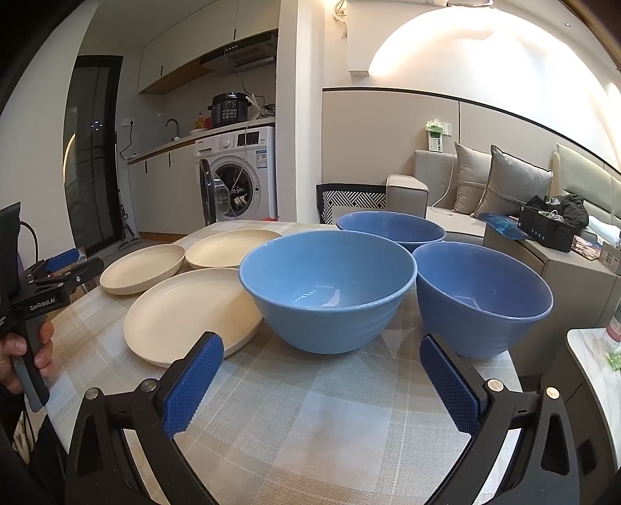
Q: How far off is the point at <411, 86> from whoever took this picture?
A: roughly 129.8 cm
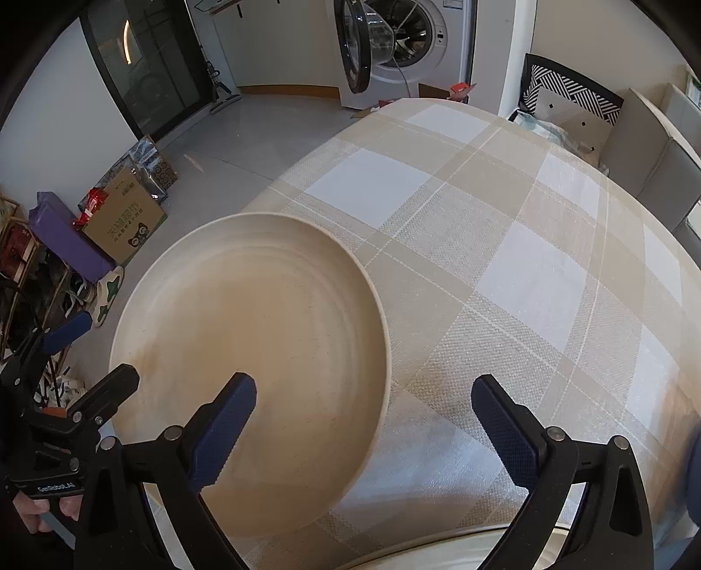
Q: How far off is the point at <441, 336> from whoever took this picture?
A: roughly 14.4 cm
